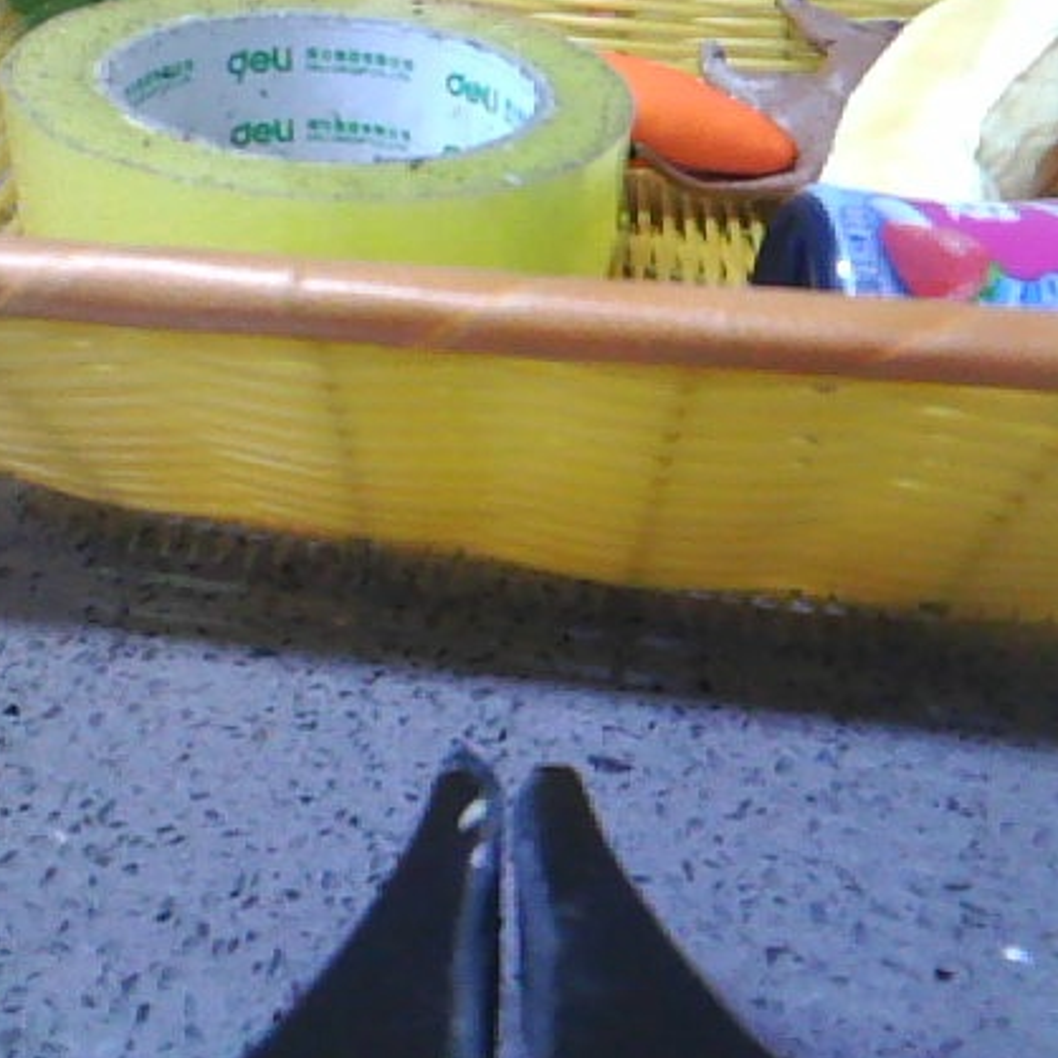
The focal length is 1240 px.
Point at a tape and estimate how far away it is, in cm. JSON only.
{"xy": [388, 127], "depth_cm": 26.8}
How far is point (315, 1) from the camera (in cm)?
25.9
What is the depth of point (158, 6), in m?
0.25
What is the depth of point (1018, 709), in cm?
19.0
